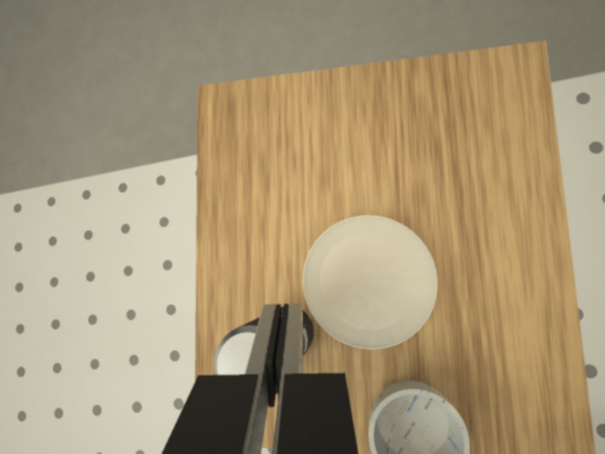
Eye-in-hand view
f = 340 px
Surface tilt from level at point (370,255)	0 deg
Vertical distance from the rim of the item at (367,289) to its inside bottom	9 millimetres
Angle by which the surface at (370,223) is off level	29 deg
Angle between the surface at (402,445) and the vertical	90 deg
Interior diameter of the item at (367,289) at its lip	131 millimetres
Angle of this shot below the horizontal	78 deg
